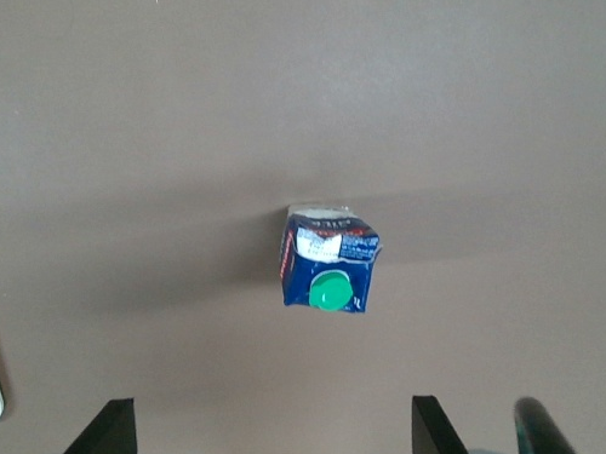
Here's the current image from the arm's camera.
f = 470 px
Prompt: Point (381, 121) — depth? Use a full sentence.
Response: In this image, the depth of point (381, 121) is roughly 53.5 cm.

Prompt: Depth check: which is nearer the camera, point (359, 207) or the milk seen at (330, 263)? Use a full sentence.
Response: From the camera's viewpoint, the closer of point (359, 207) and the milk seen at (330, 263) is the milk seen at (330, 263).

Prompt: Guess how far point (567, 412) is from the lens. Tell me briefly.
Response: From the lens, point (567, 412) is about 61.7 cm away.

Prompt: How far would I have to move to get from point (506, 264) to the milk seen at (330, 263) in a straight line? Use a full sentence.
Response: The milk seen at (330, 263) lies at a distance from point (506, 264) of about 31.2 cm.

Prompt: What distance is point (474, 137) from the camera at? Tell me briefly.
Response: The z-distance from the camera to point (474, 137) is 53.9 cm.

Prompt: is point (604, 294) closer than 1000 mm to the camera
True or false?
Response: True

